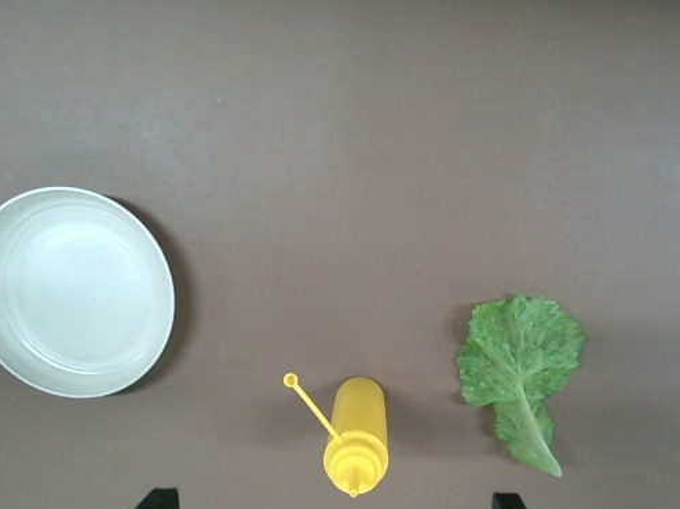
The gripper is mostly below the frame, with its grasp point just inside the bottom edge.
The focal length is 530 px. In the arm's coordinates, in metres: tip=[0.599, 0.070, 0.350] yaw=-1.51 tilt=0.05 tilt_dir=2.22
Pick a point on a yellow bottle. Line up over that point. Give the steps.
Yellow bottle: at (354, 458)
Spot straight below the gripper: (375, 320)
Offset right in the picture ≈ -0.012 m
Offset up in the picture ≈ -0.075 m
Picture right, in the arm's axes = (cos(yaw), sin(yaw)) = (cos(-1.51), sin(-1.51)) = (0.061, -0.998)
Picture up, in the arm's axes = (-sin(yaw), cos(yaw)) = (0.998, 0.061)
Move = offset right × picture right + offset up × picture up = -0.012 × (0.061, -0.998) + (-0.075) × (0.998, 0.061) = (-0.076, 0.007) m
New position = tip + move = (0.599, 0.070) + (-0.076, 0.007) = (0.523, 0.077) m
Distance to move = √((-0.076)² + 0.007²) = 0.076 m
Lined up before moving (within 0.02 m)? 0.076 ≥ 0.02, so no
